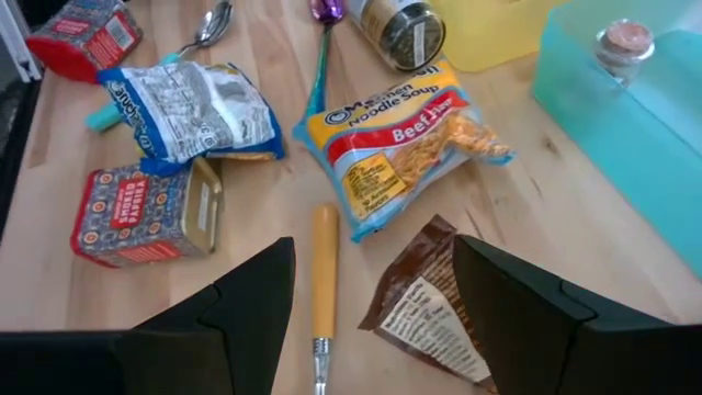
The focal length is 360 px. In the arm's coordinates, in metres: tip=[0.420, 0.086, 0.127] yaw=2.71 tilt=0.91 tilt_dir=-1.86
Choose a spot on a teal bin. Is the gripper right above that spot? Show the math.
Teal bin: at (630, 120)
Spot straight below the gripper: (402, 328)
Offset right in the picture ≈ 0.151 m
Offset up in the picture ≈ 0.112 m
Picture right, in the arm's axes = (cos(yaw), sin(yaw)) = (cos(2.71), sin(2.71)) = (-0.908, 0.418)
Picture up, in the arm's axes = (-sin(yaw), cos(yaw)) = (-0.418, -0.908)
Move = offset right · picture right + offset up · picture up = 0.151 · (-0.908, 0.418) + 0.112 · (-0.418, -0.908) = (-0.184, -0.039) m
Target = tip + move = (0.420, 0.086) + (-0.184, -0.039) = (0.236, 0.047) m
Distance to move = √((-0.184)² + (-0.039)²) = 0.188 m
Lined up (within 0.02 m)? 0.188 ≥ 0.02, so no
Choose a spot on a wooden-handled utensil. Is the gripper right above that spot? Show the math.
Wooden-handled utensil: at (325, 221)
Spot straight below the gripper: (402, 328)
Offset right in the picture ≈ -0.050 m
Offset up in the picture ≈ 0.078 m
Picture right, in the arm's axes = (cos(yaw), sin(yaw)) = (cos(2.71), sin(2.71)) = (-0.908, 0.418)
Picture up, in the arm's axes = (-sin(yaw), cos(yaw)) = (-0.418, -0.908)
Move = offset right · picture right + offset up · picture up = -0.050 · (-0.908, 0.418) + 0.078 · (-0.418, -0.908) = (0.013, -0.092) m
Target = tip + move = (0.420, 0.086) + (0.013, -0.092) = (0.433, -0.006) m
Distance to move = √(0.013² + (-0.092)²) = 0.093 m
Lined up (within 0.02 m)? 0.093 ≥ 0.02, so no
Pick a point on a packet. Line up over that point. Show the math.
Packet: at (386, 143)
Spot straight below the gripper: (402, 328)
Offset right in the picture ≈ 0.000 m
Offset up in the picture ≈ 0.112 m
Picture right, in the arm's axes = (cos(yaw), sin(yaw)) = (cos(2.71), sin(2.71)) = (-0.908, 0.418)
Picture up, in the arm's axes = (-sin(yaw), cos(yaw)) = (-0.418, -0.908)
Move = offset right · picture right + offset up · picture up = 0.000 · (-0.908, 0.418) + 0.112 · (-0.418, -0.908) = (-0.047, -0.102) m
Target = tip + move = (0.420, 0.086) + (-0.047, -0.102) = (0.373, -0.016) m
Distance to move = √((-0.047)² + (-0.102)²) = 0.112 m
Lined up before moving (within 0.02 m)? 0.112 ≥ 0.02, so no
